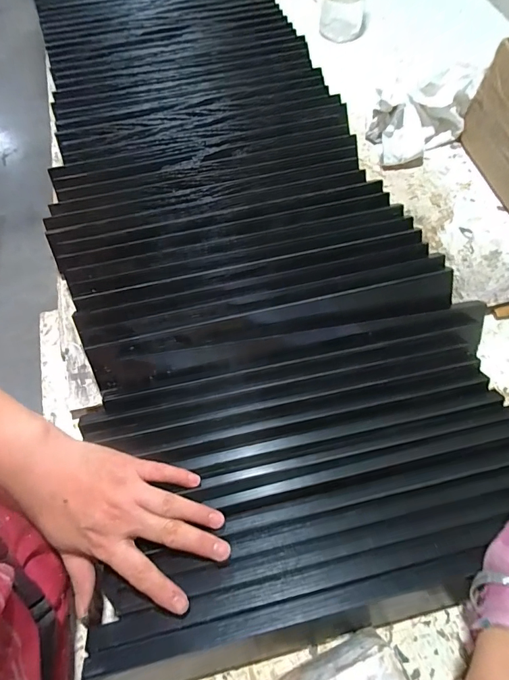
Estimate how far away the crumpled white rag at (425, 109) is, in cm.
53.0
